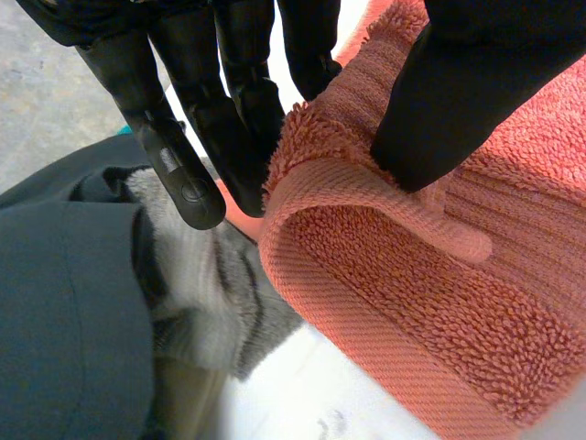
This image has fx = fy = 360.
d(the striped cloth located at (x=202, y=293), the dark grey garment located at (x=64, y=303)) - 57 mm
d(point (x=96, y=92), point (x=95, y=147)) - 341 mm
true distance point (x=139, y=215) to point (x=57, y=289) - 45 mm
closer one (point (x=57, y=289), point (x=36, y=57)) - point (x=57, y=289)
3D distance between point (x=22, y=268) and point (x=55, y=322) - 28 mm
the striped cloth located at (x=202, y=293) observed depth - 169 mm
